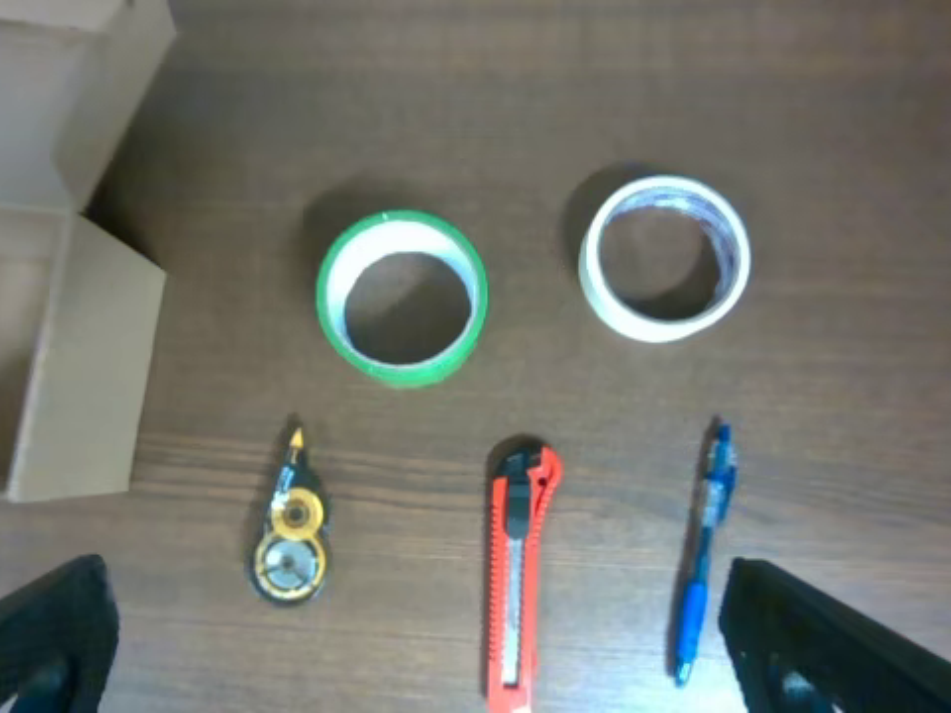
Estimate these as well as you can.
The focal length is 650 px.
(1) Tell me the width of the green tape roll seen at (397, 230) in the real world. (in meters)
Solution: 0.089 meters.
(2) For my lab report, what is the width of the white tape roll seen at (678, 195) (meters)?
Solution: 0.093 meters.
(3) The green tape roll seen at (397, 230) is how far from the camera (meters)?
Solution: 0.353 meters.
